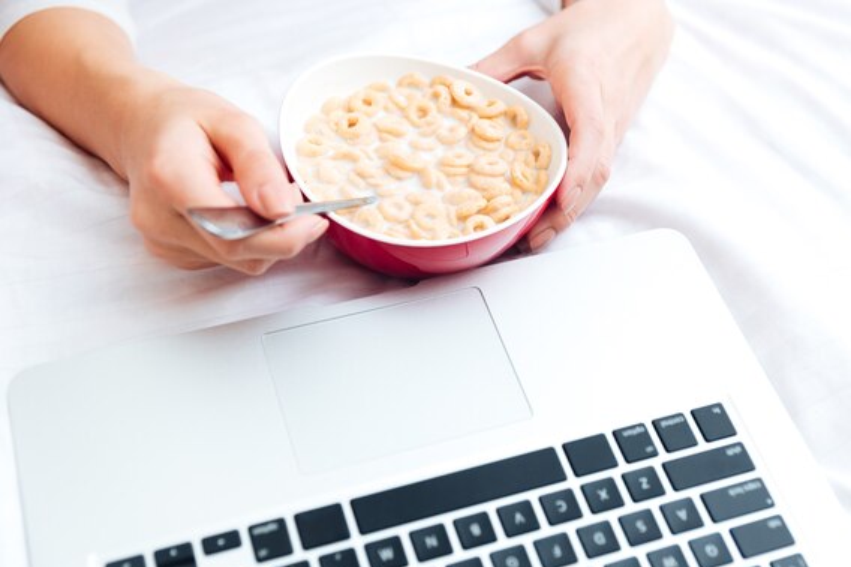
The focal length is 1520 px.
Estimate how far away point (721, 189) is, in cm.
85.7
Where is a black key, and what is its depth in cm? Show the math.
Position in the image: (457, 491)
Opposite edges: (355, 518), (562, 465)
Span in pixels = √((562 - 355)² + (518 - 465)²) = 214 px
Actual span ≈ 9.7 cm
Distance = focal length · actual span / span in pixels = 1520 · 9.7 / 214 = 68.9 cm
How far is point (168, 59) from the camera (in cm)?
91.2
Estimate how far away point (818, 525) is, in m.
0.697
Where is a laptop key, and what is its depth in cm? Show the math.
Position in the image: (707, 467)
Opposite edges: (668, 476), (748, 456)
Span in pixels = √((748 - 668)² + (476 - 456)²) = 82 px
Actual span ≈ 3.8 cm
Distance = focal length · actual span / span in pixels = 1520 · 3.8 / 82 = 70.4 cm
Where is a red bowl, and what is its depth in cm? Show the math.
Position in the image: (406, 248)
Opposite edges: (292, 86), (520, 236)
Span in pixels = √((520 - 292)² + (236 - 86)²) = 273 px
Actual span ≈ 13.6 cm
Distance = focal length · actual span / span in pixels = 1520 · 13.6 / 273 = 75.7 cm
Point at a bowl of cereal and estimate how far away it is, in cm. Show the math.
Position in the image: (421, 161)
Opposite edges: (280, 122), (550, 197)
Span in pixels = √((550 - 280)² + (197 - 122)²) = 280 px
Actual span ≈ 14.3 cm
Distance = focal length · actual span / span in pixels = 1520 · 14.3 / 280 = 77.6 cm
